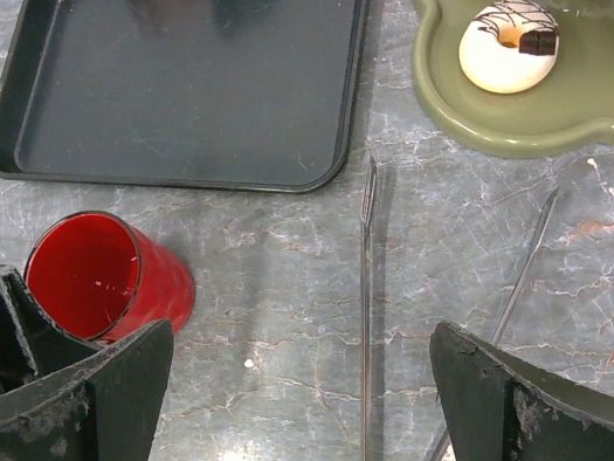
Question: If the white iced doughnut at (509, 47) were pushed toward the left edge of the photo, would it get horizontally farther from the red mug?
Answer: No.

Question: Would packing the red mug away shrink the tally of items right of the gripper in the camera's view?
Answer: No.

Question: Which half of the frame is the worse place to drop a tool that must not touch the white iced doughnut, right or left?
Answer: Right.

Question: After a quarter turn clockwise of the image, which of the white iced doughnut or the red mug lies closer to the left edge?
Answer: The red mug.

Question: If a banner gradually covered the image from the top down, which of the red mug or the white iced doughnut would be hidden first?
Answer: The white iced doughnut.

